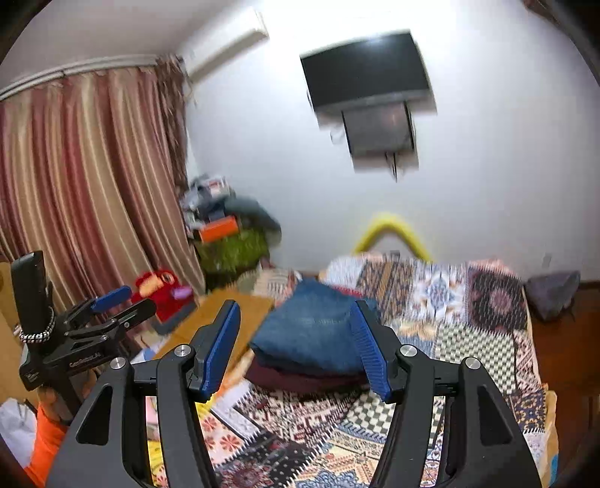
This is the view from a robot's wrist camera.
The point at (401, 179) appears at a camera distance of 1251 mm.
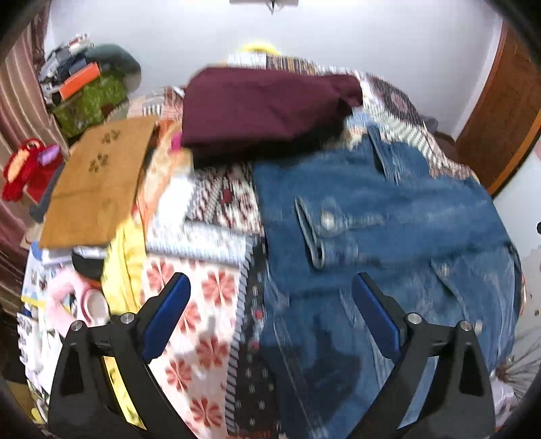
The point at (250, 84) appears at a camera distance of 244 mm.
